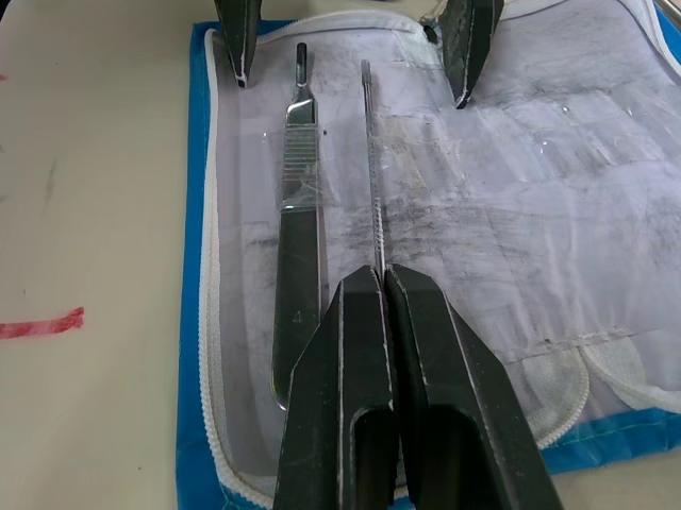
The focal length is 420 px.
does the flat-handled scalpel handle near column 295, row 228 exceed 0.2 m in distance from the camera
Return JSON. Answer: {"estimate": false}
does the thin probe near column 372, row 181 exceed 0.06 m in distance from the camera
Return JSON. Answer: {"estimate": true}
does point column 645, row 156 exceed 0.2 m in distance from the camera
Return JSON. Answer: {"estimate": false}
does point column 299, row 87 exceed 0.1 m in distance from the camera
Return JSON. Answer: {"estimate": true}
